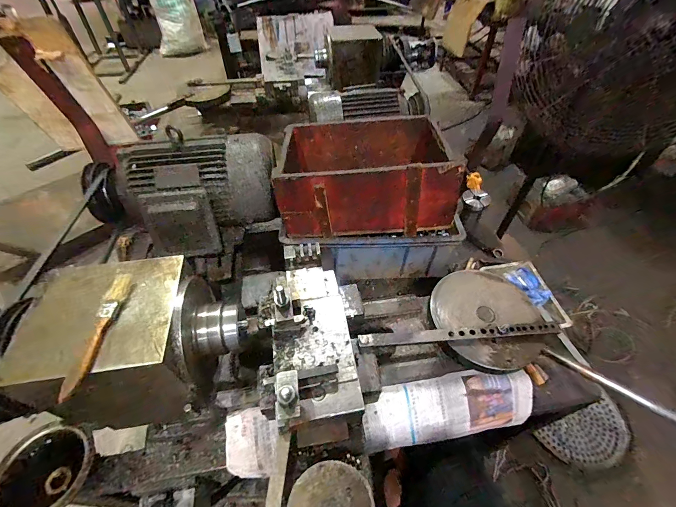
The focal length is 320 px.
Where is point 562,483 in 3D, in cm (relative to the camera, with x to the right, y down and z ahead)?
(78.8, 80.7, 111.9)

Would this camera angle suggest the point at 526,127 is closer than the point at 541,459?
No

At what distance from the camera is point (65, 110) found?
730mm

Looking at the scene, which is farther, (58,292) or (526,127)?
(526,127)

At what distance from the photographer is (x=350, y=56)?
1.164 metres

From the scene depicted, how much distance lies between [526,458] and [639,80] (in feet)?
5.061

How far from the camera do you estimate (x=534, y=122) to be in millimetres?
2145

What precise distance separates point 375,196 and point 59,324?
510 mm

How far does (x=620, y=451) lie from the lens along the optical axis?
1173mm

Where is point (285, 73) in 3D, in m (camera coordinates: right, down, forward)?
(-0.186, -0.636, 1.129)

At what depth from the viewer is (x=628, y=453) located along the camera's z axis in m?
1.167

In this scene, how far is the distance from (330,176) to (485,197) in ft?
1.527

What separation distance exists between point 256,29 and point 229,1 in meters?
0.232

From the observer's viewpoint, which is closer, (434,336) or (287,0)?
(434,336)

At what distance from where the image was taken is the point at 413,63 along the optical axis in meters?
1.182

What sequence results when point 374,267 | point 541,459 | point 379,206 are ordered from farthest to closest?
point 541,459 > point 374,267 > point 379,206

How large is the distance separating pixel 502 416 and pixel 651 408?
212 millimetres

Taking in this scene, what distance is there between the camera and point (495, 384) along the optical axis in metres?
0.573

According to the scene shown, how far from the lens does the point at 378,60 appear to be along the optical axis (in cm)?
116.8

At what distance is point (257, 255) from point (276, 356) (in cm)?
57.1

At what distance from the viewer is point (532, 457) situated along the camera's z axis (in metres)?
1.141

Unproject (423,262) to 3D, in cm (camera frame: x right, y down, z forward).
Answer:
(20.1, 2.1, 75.1)

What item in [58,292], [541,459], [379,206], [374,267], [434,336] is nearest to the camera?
[58,292]
